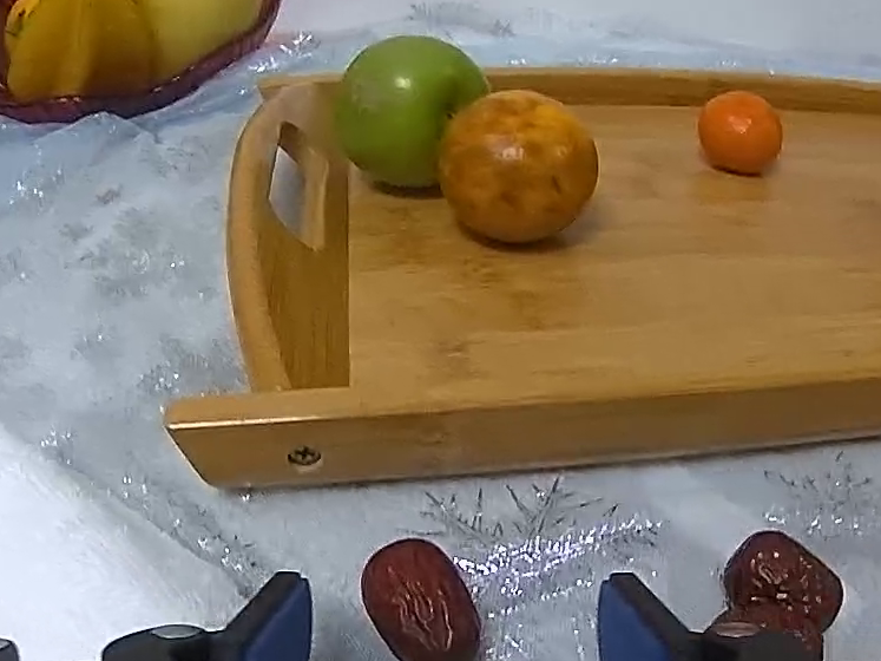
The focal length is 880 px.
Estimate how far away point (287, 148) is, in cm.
33.7
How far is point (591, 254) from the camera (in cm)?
29.5
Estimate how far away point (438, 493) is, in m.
0.216
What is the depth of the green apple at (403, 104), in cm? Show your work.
True span: about 5.8 cm
Edges: (366, 176), (439, 38)
Span in the image = sqrt((439 - 366)^2 + (176 - 38)^2) = 156 px
Distance from the camera = focal length * true span / span in the image = 880 * 5.8 / 156 = 32.7 cm
